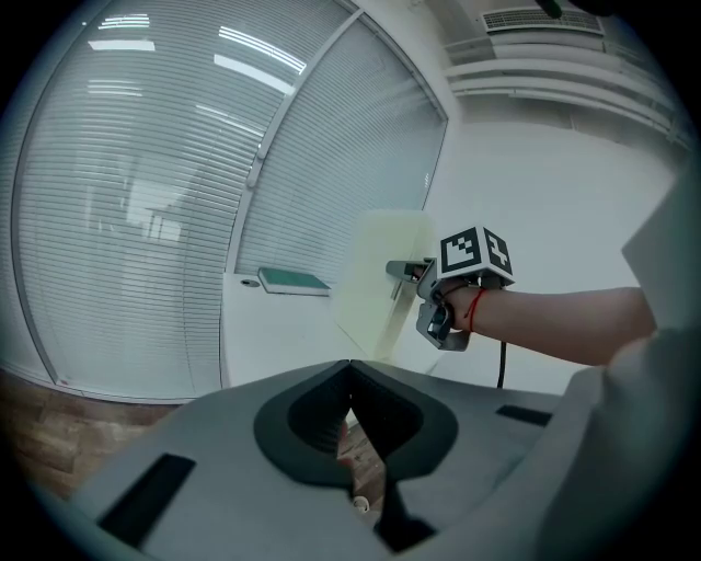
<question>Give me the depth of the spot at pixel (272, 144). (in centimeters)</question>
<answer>48.1 cm</answer>
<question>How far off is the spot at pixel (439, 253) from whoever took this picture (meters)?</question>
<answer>0.207 m</answer>
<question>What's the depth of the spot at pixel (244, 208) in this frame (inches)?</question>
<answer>19.7 in</answer>
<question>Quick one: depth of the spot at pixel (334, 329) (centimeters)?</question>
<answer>43.3 cm</answer>
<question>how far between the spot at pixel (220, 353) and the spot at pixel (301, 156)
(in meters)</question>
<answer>0.954 m</answer>
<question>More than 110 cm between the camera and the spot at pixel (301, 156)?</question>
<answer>No</answer>
